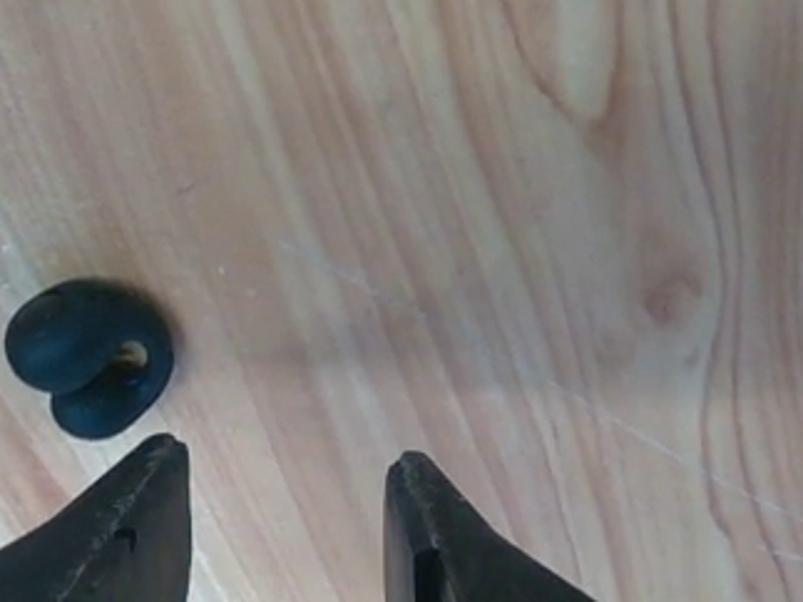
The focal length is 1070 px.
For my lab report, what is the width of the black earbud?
That'd be about 21mm.

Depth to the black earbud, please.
About 156mm from the camera.

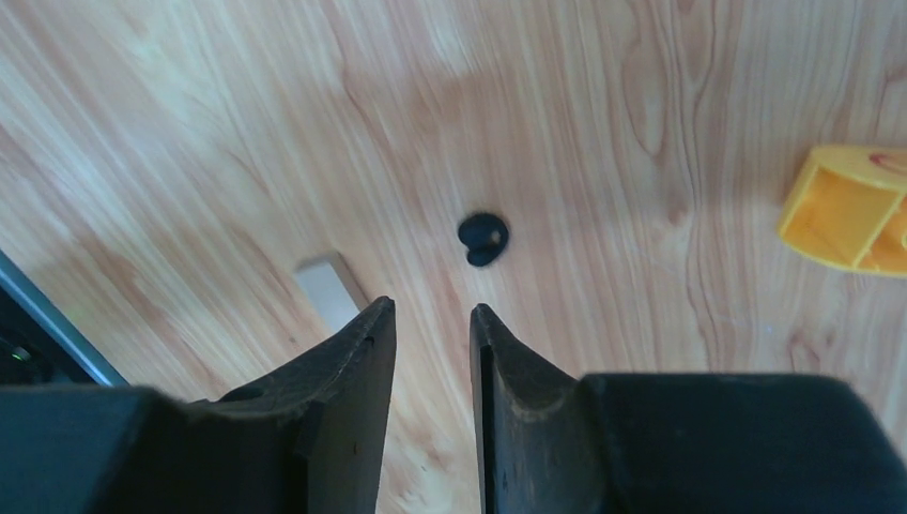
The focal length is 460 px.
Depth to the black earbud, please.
About 206mm from the camera.

